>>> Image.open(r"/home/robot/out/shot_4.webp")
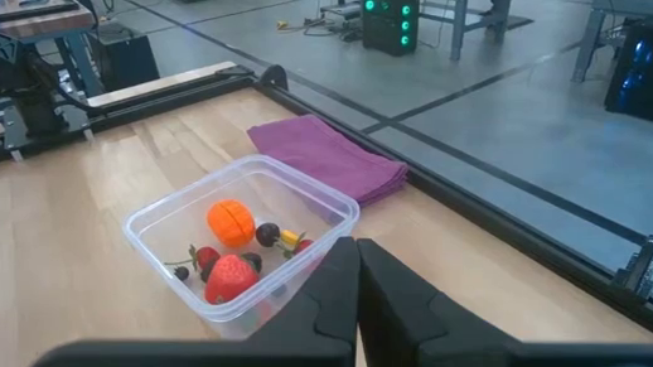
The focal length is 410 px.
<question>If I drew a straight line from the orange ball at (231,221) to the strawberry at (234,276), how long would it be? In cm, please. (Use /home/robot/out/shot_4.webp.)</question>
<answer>Approximately 8 cm.</answer>
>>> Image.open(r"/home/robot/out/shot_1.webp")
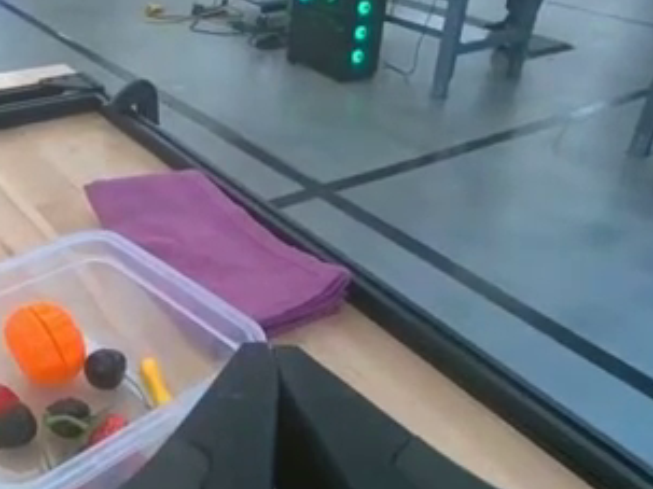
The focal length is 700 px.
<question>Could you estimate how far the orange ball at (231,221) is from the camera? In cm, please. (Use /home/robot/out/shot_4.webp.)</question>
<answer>Approximately 41 cm.</answer>
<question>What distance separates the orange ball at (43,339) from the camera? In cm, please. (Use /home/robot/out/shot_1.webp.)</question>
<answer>Approximately 39 cm.</answer>
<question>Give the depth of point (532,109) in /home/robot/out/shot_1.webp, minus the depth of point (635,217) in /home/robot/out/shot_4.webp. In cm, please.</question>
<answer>181 cm.</answer>
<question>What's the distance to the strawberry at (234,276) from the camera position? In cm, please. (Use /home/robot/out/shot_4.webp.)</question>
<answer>Approximately 34 cm.</answer>
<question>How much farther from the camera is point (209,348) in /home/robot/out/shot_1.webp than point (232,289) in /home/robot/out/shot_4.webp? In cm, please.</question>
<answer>6 cm.</answer>
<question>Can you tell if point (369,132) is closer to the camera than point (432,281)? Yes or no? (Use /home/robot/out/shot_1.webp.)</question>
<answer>No.</answer>
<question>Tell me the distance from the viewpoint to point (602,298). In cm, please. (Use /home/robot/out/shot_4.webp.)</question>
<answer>Approximately 35 cm.</answer>
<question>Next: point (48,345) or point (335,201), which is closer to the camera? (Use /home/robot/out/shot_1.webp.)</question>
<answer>Point (48,345).</answer>
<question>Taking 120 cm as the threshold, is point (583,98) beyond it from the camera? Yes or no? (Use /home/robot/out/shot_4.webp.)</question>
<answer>Yes.</answer>
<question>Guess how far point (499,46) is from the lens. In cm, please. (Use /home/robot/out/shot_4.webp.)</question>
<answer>Approximately 353 cm.</answer>
